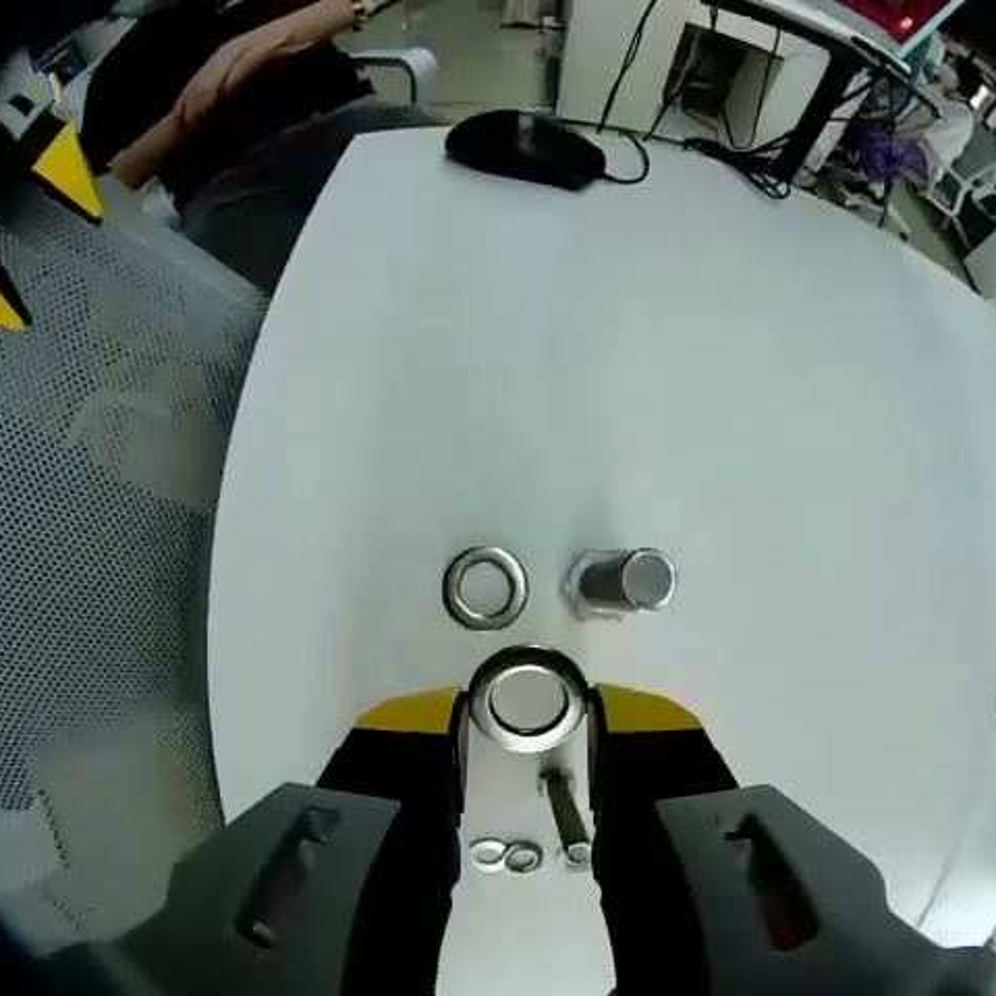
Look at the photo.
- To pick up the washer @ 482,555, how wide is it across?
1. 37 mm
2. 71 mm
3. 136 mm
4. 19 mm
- 1
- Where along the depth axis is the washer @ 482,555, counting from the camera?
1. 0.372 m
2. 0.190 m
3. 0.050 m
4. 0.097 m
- 2
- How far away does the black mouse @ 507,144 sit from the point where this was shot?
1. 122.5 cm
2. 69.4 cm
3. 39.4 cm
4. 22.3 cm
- 4
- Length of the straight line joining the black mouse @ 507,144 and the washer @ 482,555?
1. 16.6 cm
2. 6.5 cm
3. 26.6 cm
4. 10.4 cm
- 3
